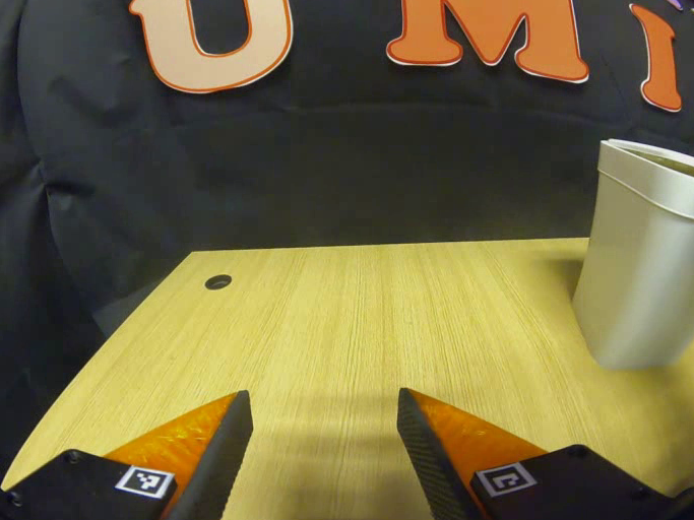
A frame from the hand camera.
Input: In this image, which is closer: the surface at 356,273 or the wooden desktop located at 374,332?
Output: wooden desktop located at 374,332
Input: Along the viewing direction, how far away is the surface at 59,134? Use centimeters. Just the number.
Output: 36.4
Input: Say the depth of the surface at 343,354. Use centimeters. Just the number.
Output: 40.6
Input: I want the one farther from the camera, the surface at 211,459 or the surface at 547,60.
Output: surface at 547,60
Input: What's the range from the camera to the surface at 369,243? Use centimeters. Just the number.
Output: 64.7
